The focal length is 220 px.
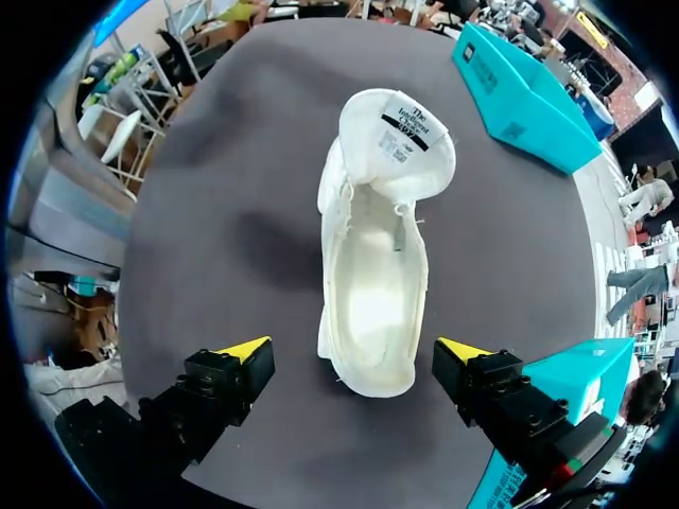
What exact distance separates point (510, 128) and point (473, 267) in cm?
28.5

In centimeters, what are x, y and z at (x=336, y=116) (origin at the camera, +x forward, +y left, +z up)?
(29.7, 2.8, 22.7)

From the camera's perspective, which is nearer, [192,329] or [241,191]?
[192,329]

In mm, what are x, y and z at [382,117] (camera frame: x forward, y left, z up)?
(115, -17, 87)

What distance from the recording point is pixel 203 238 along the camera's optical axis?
245mm

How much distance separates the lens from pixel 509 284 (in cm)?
26.7

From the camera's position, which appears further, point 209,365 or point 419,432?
point 419,432

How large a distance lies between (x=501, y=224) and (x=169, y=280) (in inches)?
19.20

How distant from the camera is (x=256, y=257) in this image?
0.247m

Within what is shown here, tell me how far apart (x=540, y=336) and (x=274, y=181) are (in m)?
0.468

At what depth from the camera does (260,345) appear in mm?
93

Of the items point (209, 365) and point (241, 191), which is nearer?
point (209, 365)

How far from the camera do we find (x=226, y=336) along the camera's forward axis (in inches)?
8.84

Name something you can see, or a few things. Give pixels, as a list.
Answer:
- shoe (373, 256)

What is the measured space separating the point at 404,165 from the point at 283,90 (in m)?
0.334

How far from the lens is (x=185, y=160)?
264 millimetres

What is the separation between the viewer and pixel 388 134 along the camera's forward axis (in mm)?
128

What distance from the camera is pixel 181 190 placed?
0.254 meters
